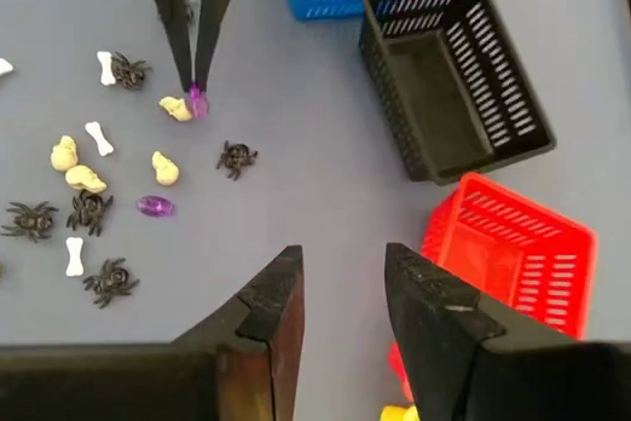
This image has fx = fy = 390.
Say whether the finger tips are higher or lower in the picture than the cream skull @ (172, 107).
The finger tips are lower in the picture.
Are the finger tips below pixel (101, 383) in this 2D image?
No.
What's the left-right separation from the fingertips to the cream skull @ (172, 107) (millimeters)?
Something like 106 mm left.
